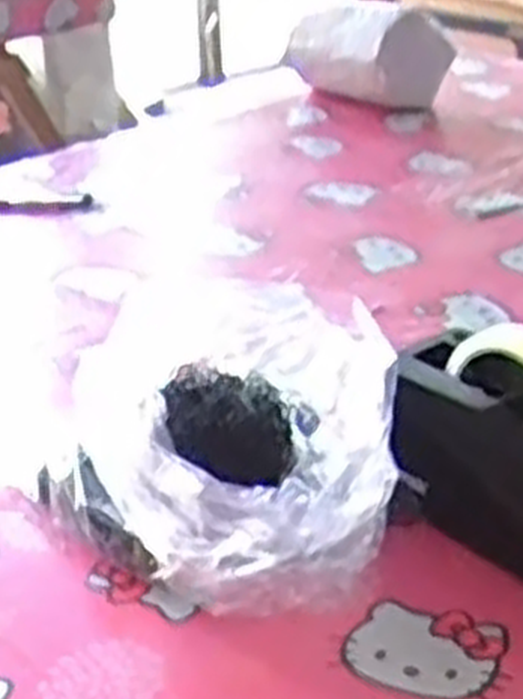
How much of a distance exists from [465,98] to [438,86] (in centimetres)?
6.1

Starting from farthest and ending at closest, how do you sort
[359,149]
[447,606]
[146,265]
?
[359,149]
[146,265]
[447,606]

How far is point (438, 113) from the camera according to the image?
1.520m

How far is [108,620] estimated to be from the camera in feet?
2.128

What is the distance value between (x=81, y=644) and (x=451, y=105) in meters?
1.067

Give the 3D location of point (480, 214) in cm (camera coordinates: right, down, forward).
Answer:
(22.0, -13.3, 122.8)

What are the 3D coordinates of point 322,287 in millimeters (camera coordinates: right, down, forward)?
(54, -53, 1069)

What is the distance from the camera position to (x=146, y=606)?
2.155 feet

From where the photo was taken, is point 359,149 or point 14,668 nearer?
point 14,668

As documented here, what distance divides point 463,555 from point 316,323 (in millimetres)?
165

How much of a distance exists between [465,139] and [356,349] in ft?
2.717

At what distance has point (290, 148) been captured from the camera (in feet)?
4.562

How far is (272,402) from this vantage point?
0.736 metres

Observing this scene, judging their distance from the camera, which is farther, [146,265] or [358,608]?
[146,265]

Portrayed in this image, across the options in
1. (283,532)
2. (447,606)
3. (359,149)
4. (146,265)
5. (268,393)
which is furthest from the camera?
(359,149)

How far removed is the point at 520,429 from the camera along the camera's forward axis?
2.186 feet

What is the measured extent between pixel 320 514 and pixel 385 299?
17.87 inches

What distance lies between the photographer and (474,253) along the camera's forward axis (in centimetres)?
116.1

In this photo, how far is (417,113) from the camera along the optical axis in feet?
4.931

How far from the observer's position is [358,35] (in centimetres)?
150.9

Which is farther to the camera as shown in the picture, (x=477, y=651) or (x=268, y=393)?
(x=268, y=393)

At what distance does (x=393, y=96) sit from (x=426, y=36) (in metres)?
0.099

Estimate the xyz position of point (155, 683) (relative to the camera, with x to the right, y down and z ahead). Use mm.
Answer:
(-56, 176, 599)
